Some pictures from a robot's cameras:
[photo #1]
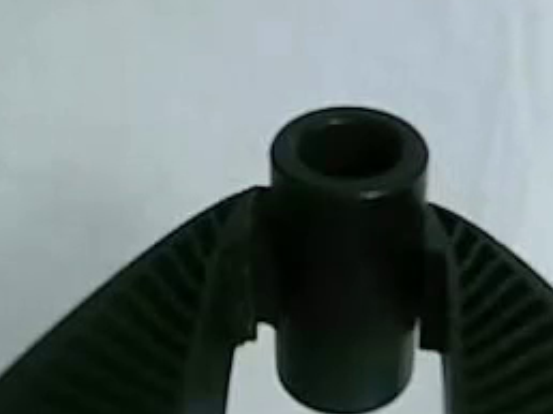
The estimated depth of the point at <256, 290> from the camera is 0.137 metres.
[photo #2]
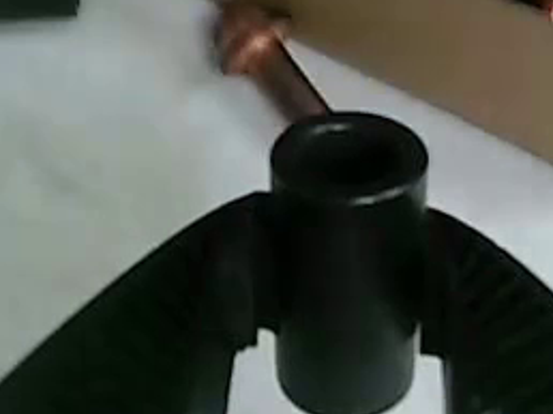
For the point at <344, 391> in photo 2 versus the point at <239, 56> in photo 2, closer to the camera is the point at <344, 391> in photo 2.
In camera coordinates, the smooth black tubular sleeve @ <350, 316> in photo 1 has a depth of 0.135 metres.
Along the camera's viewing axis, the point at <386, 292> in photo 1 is 0.133 metres out.
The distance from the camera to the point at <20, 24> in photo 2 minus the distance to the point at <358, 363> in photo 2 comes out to 0.107 metres.
